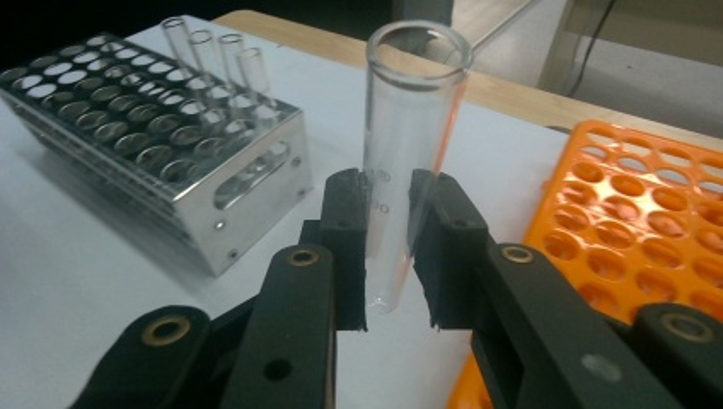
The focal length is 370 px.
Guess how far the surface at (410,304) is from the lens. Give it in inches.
9.0 in

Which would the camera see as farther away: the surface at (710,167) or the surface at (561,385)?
The surface at (710,167)

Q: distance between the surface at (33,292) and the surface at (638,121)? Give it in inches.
21.2 in

